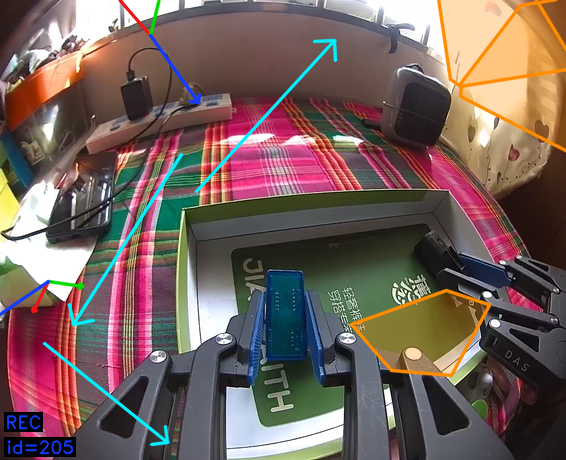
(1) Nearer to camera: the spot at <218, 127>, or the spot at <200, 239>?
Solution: The spot at <200, 239>
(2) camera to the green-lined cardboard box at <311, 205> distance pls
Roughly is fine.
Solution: 0.15 meters
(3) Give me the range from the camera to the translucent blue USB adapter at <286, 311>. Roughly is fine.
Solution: 0.11 meters
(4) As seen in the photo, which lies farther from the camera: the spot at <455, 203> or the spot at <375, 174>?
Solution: The spot at <375, 174>
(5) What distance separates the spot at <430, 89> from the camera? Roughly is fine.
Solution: 0.21 meters
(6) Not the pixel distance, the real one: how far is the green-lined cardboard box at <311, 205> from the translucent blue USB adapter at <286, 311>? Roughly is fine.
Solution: 0.08 meters
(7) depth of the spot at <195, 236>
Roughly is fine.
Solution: 0.15 meters
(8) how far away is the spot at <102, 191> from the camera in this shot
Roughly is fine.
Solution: 0.17 meters
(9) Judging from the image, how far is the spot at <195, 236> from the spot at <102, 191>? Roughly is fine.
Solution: 0.14 meters
